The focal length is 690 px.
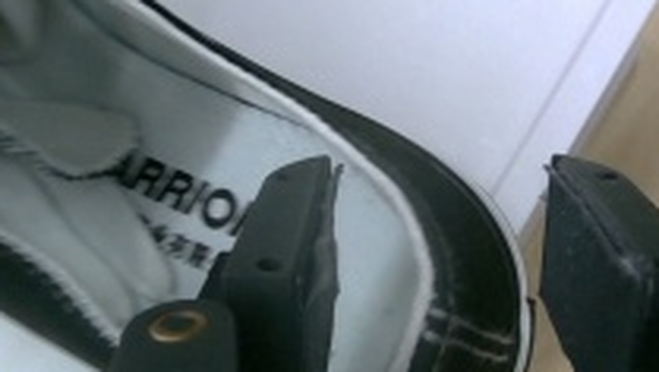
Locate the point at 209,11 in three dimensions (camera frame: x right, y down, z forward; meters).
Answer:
(-0.032, -0.047, 0.185)

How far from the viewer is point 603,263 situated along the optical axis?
81 millimetres

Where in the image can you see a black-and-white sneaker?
(23, 108)

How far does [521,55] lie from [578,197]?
0.252 ft

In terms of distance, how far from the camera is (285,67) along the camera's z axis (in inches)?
6.98

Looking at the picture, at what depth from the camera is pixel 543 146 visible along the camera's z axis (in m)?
0.156

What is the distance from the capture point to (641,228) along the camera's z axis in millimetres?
81

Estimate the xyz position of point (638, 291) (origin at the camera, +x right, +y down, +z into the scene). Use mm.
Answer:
(34, 12, 74)

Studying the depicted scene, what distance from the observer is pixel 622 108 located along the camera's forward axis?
0.315 m

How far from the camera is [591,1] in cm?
15.7

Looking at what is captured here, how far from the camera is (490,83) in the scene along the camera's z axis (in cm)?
16.1

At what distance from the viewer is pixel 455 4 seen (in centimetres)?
16.6
